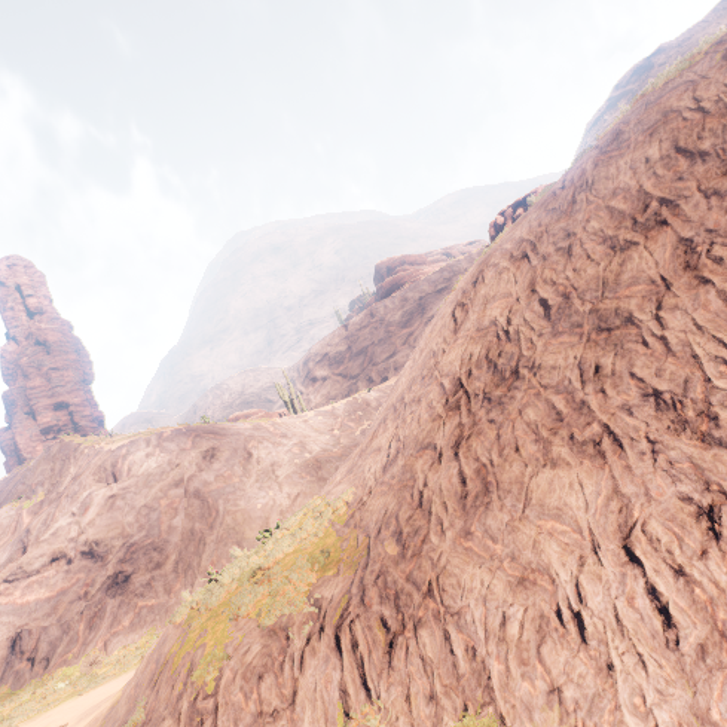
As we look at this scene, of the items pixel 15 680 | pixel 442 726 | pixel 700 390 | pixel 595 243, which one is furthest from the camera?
pixel 15 680

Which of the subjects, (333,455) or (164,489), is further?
(333,455)

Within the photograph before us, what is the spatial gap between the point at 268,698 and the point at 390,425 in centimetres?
684

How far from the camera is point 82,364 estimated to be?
63.0m

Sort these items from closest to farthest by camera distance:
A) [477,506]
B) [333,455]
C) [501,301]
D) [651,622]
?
[651,622] → [477,506] → [501,301] → [333,455]

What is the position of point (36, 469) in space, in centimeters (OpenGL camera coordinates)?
(-2218, -733, -3266)

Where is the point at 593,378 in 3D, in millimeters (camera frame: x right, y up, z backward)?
(3429, -246, -6942)

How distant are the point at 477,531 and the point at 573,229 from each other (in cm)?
628

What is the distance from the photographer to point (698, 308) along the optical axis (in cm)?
630

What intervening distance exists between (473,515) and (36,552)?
25353 millimetres

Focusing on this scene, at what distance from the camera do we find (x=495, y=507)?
6708mm

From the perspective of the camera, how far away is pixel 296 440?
30.6 metres

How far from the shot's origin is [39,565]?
22797 millimetres

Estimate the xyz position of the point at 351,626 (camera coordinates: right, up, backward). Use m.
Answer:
(-0.17, -3.93, -6.74)

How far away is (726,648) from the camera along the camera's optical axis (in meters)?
3.92

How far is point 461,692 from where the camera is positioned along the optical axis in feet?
17.4

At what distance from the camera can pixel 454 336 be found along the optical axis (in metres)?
11.4

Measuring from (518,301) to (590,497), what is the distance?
4962 millimetres

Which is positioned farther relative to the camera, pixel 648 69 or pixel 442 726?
pixel 648 69

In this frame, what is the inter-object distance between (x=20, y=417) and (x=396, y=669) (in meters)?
63.3

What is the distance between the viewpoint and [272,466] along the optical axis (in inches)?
1062

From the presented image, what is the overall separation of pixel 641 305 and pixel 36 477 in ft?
121

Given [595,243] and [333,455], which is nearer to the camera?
[595,243]
